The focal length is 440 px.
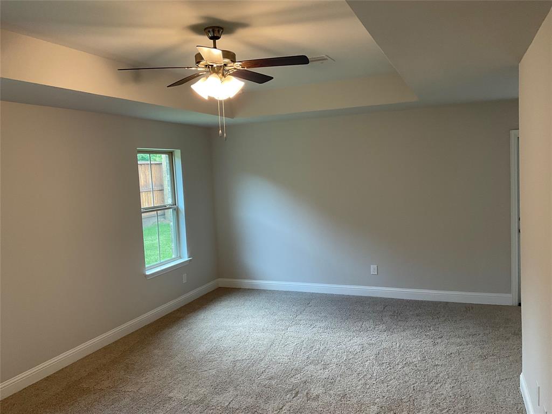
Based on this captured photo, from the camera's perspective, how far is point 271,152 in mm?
5719

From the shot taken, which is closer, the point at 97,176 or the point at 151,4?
the point at 151,4

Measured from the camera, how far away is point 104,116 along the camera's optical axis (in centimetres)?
423

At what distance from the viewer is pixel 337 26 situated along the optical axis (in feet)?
9.27

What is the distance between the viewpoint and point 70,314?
3844 mm

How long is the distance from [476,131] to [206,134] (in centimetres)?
335

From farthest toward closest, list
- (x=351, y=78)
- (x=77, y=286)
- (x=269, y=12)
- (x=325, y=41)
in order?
1. (x=351, y=78)
2. (x=77, y=286)
3. (x=325, y=41)
4. (x=269, y=12)

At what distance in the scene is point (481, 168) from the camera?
4.81 meters

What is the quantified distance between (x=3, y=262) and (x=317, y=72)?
10.3 feet

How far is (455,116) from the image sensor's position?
4.86 metres

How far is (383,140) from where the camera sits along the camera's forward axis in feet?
17.0

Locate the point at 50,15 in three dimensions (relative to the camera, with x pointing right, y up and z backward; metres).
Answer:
(-1.26, 1.07, -2.46)

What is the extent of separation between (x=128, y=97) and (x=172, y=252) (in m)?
2.32

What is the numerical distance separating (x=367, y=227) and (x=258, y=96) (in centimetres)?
204

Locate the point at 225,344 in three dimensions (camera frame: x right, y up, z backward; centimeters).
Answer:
(-47, -128, -410)

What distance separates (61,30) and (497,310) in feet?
15.4

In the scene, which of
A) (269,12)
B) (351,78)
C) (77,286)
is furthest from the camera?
(351,78)

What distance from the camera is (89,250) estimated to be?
4059 mm

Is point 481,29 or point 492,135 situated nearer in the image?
point 481,29

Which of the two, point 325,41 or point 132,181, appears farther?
point 132,181

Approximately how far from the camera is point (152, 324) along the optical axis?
4.73 metres

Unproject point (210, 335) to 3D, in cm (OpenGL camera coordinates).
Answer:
(-65, -127, -434)

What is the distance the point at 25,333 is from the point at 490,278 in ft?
15.1
